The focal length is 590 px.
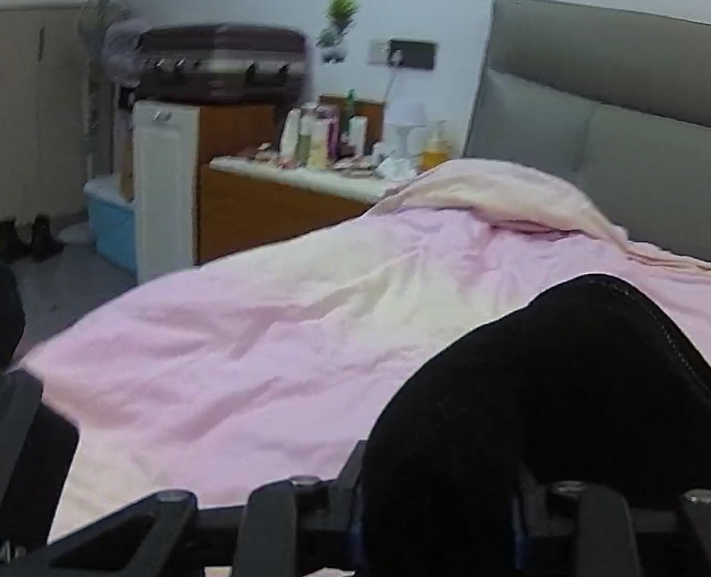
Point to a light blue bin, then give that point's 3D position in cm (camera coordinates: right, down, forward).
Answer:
(110, 220), at (-104.6, -29.0, 239.0)

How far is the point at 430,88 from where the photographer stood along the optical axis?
5.625 feet

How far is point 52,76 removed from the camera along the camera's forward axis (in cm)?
256.2

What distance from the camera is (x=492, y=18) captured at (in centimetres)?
143.3

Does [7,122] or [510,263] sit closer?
[510,263]

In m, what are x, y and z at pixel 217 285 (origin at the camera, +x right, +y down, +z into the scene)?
(-0.153, -0.004, 0.654)

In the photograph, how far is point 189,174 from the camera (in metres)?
1.816

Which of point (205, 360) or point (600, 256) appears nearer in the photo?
point (205, 360)

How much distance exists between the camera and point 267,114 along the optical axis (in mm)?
1880

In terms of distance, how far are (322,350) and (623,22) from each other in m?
1.117

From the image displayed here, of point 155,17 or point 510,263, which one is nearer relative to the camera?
point 510,263

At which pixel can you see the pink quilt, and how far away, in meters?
(251,350), 0.580 meters

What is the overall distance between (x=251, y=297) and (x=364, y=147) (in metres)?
1.264

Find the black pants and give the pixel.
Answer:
[572,414]

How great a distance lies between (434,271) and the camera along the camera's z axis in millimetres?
809

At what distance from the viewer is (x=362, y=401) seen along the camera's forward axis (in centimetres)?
51.1

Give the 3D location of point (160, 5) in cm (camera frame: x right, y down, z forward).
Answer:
(-93.0, -128.8, 244.6)

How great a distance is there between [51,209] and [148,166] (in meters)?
1.153

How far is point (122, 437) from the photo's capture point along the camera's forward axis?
1.427 feet

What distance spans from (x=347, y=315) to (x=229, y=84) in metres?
1.363
